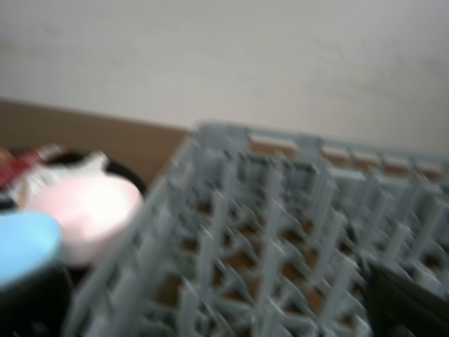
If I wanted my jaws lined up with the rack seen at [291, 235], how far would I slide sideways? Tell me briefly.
About 0.092m to the right, I think.
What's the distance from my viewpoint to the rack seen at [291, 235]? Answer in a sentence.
That's 0.365m.
